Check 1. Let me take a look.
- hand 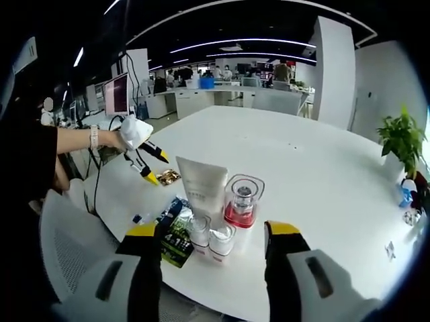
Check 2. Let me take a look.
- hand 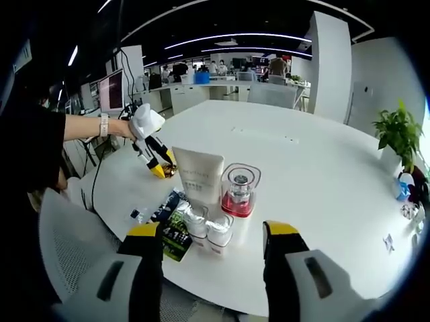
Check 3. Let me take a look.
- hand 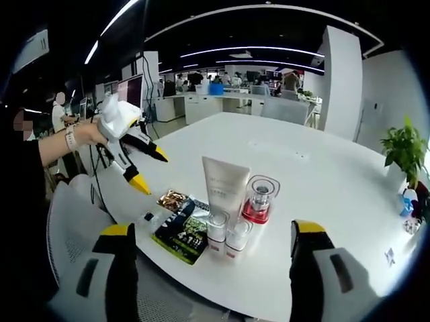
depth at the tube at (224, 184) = 17.0 cm
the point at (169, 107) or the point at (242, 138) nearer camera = The point at (242, 138)
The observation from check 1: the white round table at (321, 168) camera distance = 39.4 cm
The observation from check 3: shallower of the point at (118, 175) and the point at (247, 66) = The point at (118, 175)
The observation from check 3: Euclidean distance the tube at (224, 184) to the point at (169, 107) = 375.1 cm
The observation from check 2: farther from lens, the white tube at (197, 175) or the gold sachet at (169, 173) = The gold sachet
